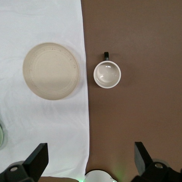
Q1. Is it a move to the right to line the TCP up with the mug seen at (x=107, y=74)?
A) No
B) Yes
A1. B

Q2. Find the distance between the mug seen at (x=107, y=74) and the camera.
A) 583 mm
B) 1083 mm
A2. A

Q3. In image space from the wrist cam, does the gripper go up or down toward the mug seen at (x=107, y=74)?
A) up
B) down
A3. A

